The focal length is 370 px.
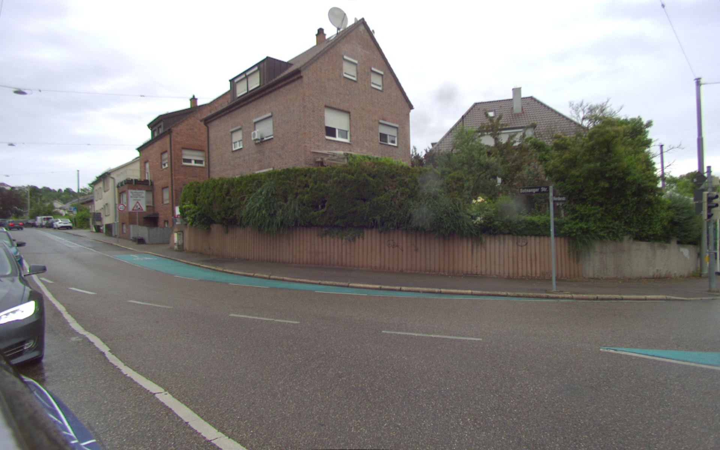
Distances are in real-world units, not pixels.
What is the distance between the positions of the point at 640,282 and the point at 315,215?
484 inches

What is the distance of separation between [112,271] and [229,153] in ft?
35.7

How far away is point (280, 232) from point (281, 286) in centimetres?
513

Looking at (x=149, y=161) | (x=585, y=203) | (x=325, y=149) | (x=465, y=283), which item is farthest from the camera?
(x=149, y=161)

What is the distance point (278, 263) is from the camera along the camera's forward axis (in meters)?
16.2

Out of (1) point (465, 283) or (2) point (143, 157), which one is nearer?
(1) point (465, 283)

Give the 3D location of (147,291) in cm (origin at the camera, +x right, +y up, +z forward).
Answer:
(-534, -169, 964)

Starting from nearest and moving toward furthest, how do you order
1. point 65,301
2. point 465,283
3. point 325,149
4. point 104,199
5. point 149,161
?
point 65,301 < point 465,283 < point 325,149 < point 149,161 < point 104,199

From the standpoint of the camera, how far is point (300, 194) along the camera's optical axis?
15.2 m

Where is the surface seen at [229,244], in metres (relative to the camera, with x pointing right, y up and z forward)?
(-6.10, -0.98, 18.29)

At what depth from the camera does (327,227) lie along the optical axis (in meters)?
15.2

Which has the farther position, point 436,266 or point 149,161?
point 149,161

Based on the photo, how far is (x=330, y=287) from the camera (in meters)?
11.4

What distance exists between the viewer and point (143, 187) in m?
32.9

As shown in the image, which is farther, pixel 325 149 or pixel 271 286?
pixel 325 149

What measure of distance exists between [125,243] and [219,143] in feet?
41.2

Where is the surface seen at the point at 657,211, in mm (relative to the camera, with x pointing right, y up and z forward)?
(11838, 452, 14618)

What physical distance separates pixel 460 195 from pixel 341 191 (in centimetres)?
455

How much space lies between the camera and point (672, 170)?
13.7 m

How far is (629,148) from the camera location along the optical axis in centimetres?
1405

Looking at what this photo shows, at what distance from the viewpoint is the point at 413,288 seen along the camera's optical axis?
10642mm

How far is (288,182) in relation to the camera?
50.5ft

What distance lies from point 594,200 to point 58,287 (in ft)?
57.7
